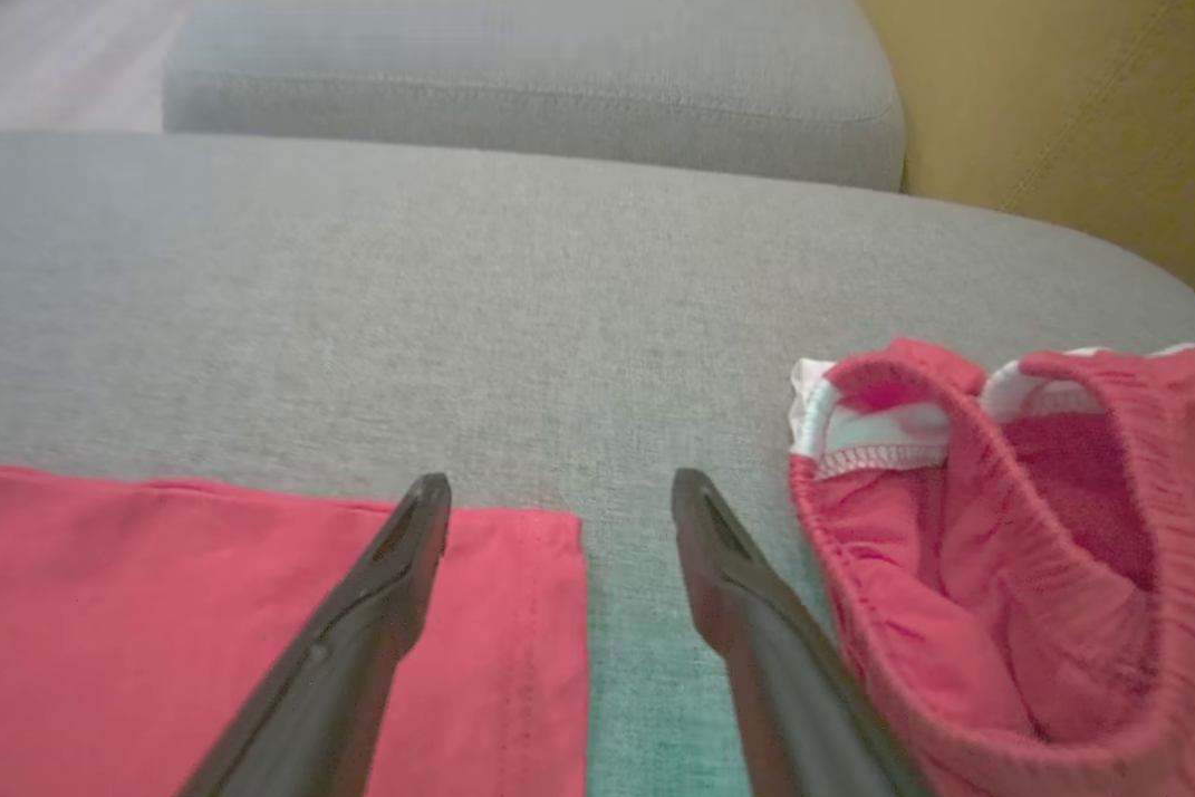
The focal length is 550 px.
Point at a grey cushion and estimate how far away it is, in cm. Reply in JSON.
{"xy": [736, 85], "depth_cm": 35.2}
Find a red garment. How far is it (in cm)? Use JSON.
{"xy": [73, 613], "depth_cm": 12.0}
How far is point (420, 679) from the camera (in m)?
0.120
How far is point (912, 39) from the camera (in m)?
0.411
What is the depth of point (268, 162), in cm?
23.5
